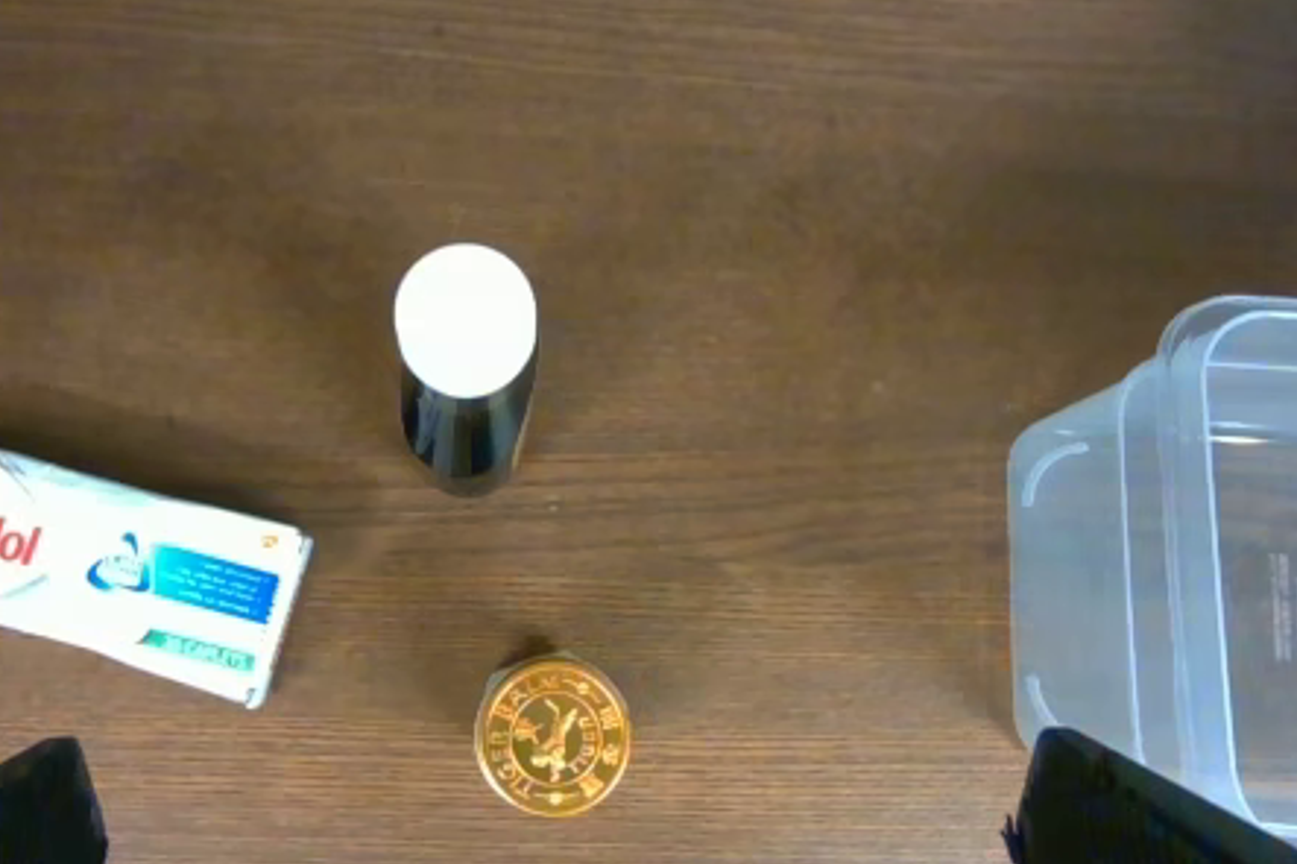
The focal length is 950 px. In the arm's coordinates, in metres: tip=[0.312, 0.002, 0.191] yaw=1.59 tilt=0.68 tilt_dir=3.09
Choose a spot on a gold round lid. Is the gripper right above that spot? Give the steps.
Gold round lid: at (554, 716)
Going straight down, the gripper lands at: (527, 709)
Gap right in the picture: about 0.007 m
Gap up in the picture: about -0.001 m
Picture right, in the arm's axes = (cos(yaw), sin(yaw)) = (cos(1.59), sin(1.59)) = (-0.019, 1.000)
Picture up, in the arm's axes = (-sin(yaw), cos(yaw)) = (-1.000, -0.019)
Move = gap right * picture right + gap up * picture up = 0.007 * (-0.019, 1.000) + (-0.001) * (-1.000, -0.019) = (0.001, 0.007) m
Goal = tip + move = (0.312, 0.002) + (0.001, 0.007) = (0.313, 0.009) m
Length of the move = sqrt(0.001^2 + 0.007^2) = 0.007 m
Lined up (within 0.02 m)? 0.007 < 0.02, so yes
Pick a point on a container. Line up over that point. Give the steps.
Container: at (1257, 493)
Going straight down, the gripper lands at: (527, 709)
Gap right in the picture: about 0.250 m
Gap up in the picture: about 0.069 m
Picture right, in the arm's axes = (cos(yaw), sin(yaw)) = (cos(1.59), sin(1.59)) = (-0.019, 1.000)
Picture up, in the arm's axes = (-sin(yaw), cos(yaw)) = (-1.000, -0.019)
Move = gap right * picture right + gap up * picture up = 0.250 * (-0.019, 1.000) + 0.069 * (-1.000, -0.019) = (-0.074, 0.249) m
Goal = tip + move = (0.312, 0.002) + (-0.074, 0.249) = (0.238, 0.251) m
Length of the move = sqrt((-0.074)^2 + 0.249^2) = 0.260 m
Lined up before moving (within 0.02 m)? 0.260 >= 0.02, so no
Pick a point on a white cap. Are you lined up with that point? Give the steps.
White cap: at (464, 297)
Going straight down, the gripper lands at: (527, 709)
Gap right in the picture: about -0.016 m
Gap up in the picture: about 0.087 m
Picture right, in the arm's axes = (cos(yaw), sin(yaw)) = (cos(1.59), sin(1.59)) = (-0.019, 1.000)
Picture up, in the arm's axes = (-sin(yaw), cos(yaw)) = (-1.000, -0.019)
Move = gap right * picture right + gap up * picture up = -0.016 * (-0.019, 1.000) + 0.087 * (-1.000, -0.019) = (-0.087, -0.018) m
Goal = tip + move = (0.312, 0.002) + (-0.087, -0.018) = (0.225, -0.016) m
Length of the move = sqrt((-0.087)^2 + (-0.018)^2) = 0.089 m
Lined up (within 0.02 m)? 0.089 >= 0.02, so no
